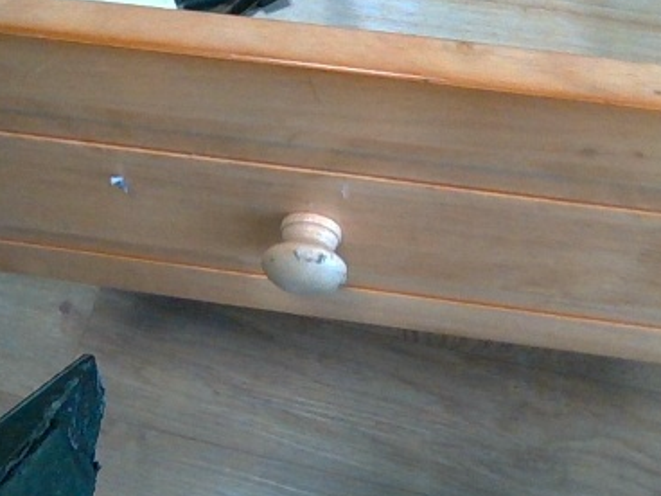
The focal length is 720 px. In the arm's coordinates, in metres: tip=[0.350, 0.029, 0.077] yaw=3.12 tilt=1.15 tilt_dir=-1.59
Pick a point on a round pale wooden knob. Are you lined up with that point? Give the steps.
Round pale wooden knob: pixel (302, 266)
Going straight down, the gripper lands: below the image
Offset right in the image ≈ -0.015 m
Offset up in the image ≈ 0.067 m
Image right, in the arm's axes = (cos(yaw), sin(yaw)) = (cos(3.12), sin(3.12)) = (-1.000, 0.022)
Image up, in the arm's axes = (-sin(yaw), cos(yaw)) = (-0.022, -1.000)
Move = offset right × image right + offset up × image up = -0.015 × (-1.000, 0.022) + 0.067 × (-0.022, -1.000) = (0.014, -0.067) m
New position = tip + move = (0.350, 0.029) + (0.014, -0.067) = (0.364, -0.038) m
Distance to move = √(0.014² + (-0.067)²) = 0.068 m
Lined up (within 0.02 m)? 0.068 ≥ 0.02, so no
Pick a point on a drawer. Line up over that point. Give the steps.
Drawer: pixel (582, 92)
Going straight down, the gripper lands: below the image
Offset right in the image ≈ 0.047 m
Offset up in the image ≈ 0.072 m
Image right, in the arm's axes = (cos(yaw), sin(yaw)) = (cos(3.12), sin(3.12)) = (-1.000, 0.022)
Image up, in the arm's axes = (-sin(yaw), cos(yaw)) = (-0.022, -1.000)
Move = offset right × image right + offset up × image up = 0.047 × (-1.000, 0.022) + 0.072 × (-0.022, -1.000) = (-0.049, -0.071) m
New position = tip + move = (0.350, 0.029) + (-0.049, -0.071) = (0.301, -0.042) m
Distance to move = √((-0.049)² + (-0.071)²) = 0.086 m
Lined up before moving (within 0.02 m)? 0.086 ≥ 0.02, so no
